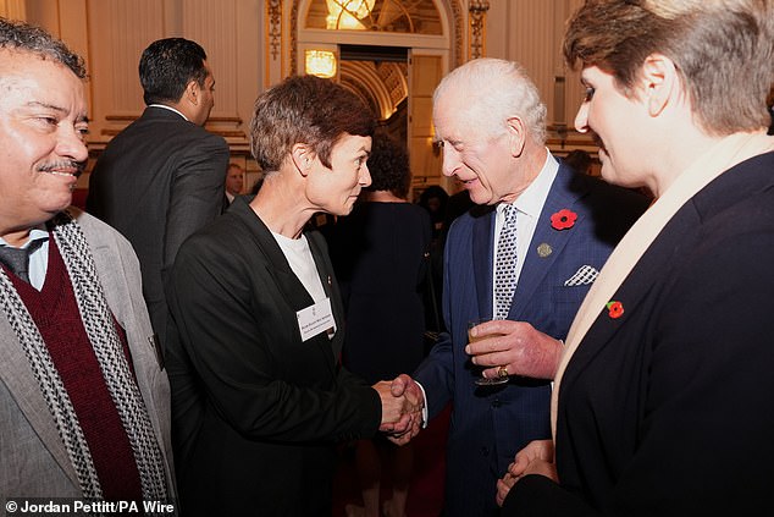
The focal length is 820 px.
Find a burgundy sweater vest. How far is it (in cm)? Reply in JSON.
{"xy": [82, 377], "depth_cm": 159.7}
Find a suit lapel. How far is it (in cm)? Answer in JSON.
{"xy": [293, 281], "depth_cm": 183.0}
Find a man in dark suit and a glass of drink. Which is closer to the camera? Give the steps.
Man in dark suit: at (162, 165), depth ≈ 254.1 cm
Glass of drink: at (501, 369), depth ≈ 170.6 cm
Compare the depths: 170.6 < 254.1
Closer: glass of drink
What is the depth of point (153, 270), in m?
2.586
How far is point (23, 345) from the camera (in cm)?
149.9
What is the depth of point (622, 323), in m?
1.236
